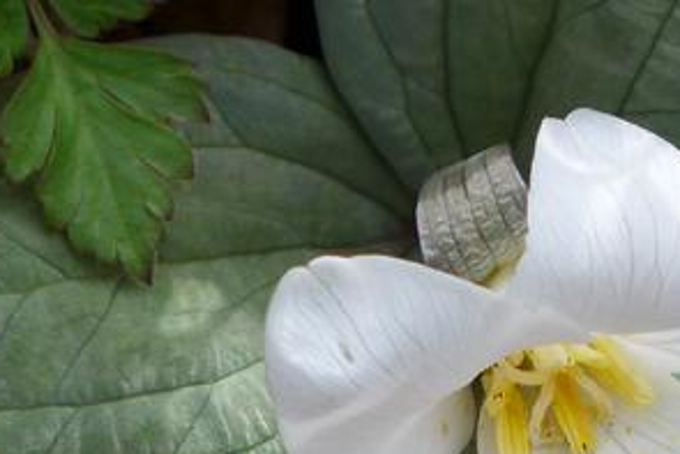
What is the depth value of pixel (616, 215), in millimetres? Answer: Approximately 172 millimetres.
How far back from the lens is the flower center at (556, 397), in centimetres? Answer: Approximately 19.2 centimetres.
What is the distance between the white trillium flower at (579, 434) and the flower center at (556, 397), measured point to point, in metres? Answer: Approximately 0.003 metres.
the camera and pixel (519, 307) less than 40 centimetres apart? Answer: Yes.
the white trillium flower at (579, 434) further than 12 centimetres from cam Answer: Yes.
